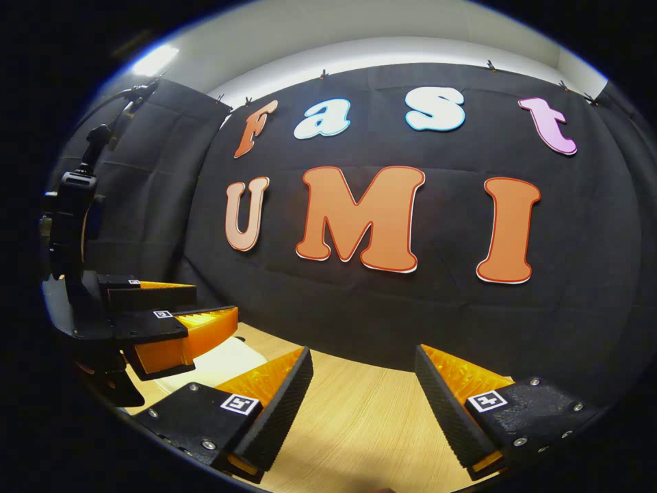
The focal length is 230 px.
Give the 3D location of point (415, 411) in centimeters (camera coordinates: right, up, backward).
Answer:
(19.7, -46.9, -36.7)

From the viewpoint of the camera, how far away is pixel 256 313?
820 mm

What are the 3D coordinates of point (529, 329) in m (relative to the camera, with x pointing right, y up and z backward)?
(0.521, -0.252, -0.356)

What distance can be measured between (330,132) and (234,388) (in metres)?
0.772

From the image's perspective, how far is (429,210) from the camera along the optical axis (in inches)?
19.12

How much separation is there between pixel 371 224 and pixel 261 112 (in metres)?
0.925

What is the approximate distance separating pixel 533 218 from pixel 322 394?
0.750 metres

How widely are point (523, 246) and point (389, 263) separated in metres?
0.349

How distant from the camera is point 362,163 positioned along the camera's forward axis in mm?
579

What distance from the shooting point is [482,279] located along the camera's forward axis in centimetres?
42.6

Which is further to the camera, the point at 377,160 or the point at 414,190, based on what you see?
the point at 377,160

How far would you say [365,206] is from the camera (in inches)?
22.35

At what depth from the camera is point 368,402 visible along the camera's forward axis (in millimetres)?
426

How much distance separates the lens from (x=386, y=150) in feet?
1.789

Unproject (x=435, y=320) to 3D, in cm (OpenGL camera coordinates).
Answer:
(27.3, -21.8, -49.3)

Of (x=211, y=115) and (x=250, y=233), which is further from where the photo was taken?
(x=211, y=115)

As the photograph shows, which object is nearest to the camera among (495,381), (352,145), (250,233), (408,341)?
(495,381)

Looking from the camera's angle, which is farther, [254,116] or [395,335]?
[254,116]

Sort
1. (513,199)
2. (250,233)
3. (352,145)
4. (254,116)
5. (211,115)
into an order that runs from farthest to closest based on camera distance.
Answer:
1. (211,115)
2. (254,116)
3. (250,233)
4. (352,145)
5. (513,199)

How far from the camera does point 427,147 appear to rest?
0.486 m

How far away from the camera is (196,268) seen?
0.999 meters

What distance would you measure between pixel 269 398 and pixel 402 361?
0.628 metres

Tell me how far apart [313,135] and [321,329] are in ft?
2.463
